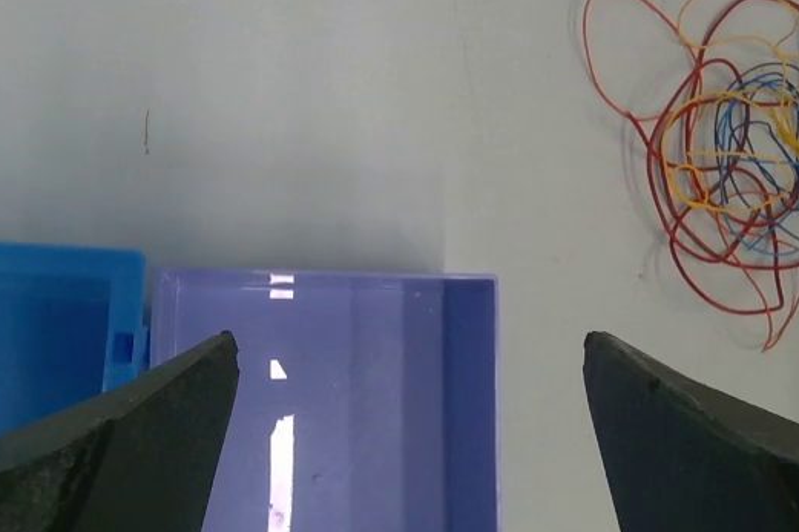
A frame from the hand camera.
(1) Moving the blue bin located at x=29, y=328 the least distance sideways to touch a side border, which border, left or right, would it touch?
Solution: left
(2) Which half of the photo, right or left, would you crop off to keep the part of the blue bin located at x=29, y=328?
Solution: right
